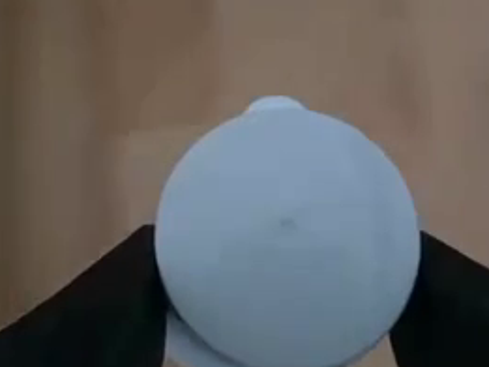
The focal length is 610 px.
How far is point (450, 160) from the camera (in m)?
0.27
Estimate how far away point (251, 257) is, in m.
0.09
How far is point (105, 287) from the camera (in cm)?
7.9
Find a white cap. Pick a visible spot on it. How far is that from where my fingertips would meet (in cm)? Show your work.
Where the fingertips would meet: pixel (279, 259), depth ≈ 11.0 cm
White cap: pixel (287, 221), depth ≈ 8.8 cm
Ahead = object depth - fingertip depth = 8.8 - 11.0 = -2.2 cm
Right of the fingertips ≈ -0.1 cm
Down from the fingertips ≈ -0.9 cm
Total distance = sqrt(ahead^2 + right^2 + down^2) = sqrt((-2.2)^2 + (-0.1)^2 + (-0.9)^2) = 2.4 cm
